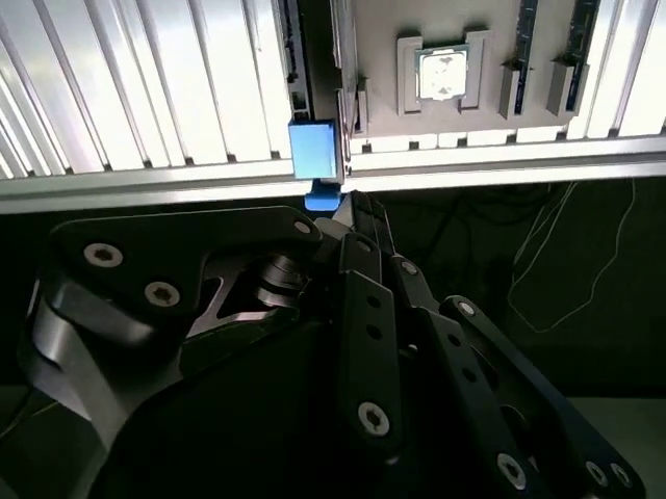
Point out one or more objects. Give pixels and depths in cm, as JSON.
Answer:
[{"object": "processor chip", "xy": [442, 73], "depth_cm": 29.5}, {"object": "grey fixture tray", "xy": [380, 62], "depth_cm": 30.4}, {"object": "disk", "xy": [313, 151], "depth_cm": 19.0}, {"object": "ribbed metal desk", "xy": [157, 84], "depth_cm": 33.3}]

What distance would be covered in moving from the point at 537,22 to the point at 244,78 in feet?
0.71

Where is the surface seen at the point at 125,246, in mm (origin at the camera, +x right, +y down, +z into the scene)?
(-39, 0, 77)

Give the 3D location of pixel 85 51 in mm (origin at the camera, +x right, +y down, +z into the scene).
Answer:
(-195, -155, 322)

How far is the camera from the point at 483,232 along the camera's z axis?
133.5 cm

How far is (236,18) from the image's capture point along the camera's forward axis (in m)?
0.30

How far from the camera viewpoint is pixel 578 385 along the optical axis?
5.657ft

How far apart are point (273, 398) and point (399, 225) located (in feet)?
4.22

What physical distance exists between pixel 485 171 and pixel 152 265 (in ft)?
1.08

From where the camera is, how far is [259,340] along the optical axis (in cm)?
8.0

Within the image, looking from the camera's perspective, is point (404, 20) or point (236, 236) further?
point (404, 20)

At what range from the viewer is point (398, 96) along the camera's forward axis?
1.013ft

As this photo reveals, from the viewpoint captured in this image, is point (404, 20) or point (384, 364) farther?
point (404, 20)

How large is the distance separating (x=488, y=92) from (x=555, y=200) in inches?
43.99

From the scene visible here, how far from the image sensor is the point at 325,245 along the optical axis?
4.75 inches

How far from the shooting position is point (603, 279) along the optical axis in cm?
141.4

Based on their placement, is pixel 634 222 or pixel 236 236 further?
pixel 634 222

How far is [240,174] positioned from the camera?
0.37m
